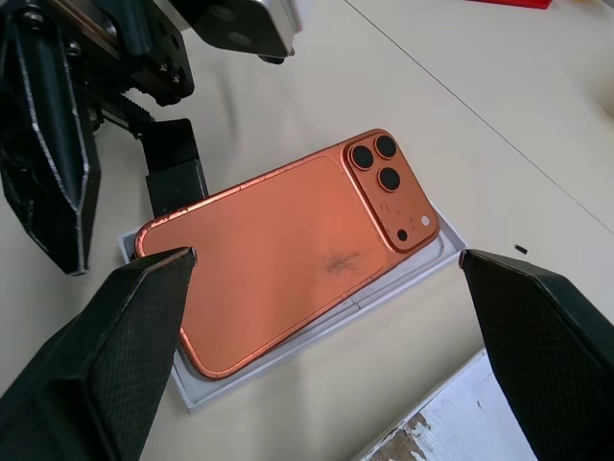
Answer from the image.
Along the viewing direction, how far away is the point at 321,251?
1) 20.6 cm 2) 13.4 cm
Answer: 1
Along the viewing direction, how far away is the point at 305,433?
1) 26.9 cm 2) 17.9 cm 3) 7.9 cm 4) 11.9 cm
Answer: 2
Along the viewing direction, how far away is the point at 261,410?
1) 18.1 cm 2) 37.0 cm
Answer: 1
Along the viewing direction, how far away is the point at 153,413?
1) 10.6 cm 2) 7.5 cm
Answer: 2
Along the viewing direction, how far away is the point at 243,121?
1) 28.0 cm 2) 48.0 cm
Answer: 1
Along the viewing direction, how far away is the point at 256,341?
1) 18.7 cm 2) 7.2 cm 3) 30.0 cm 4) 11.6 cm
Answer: 1
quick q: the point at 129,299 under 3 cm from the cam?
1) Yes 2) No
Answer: 2
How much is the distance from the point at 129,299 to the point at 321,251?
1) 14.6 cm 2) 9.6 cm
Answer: 1
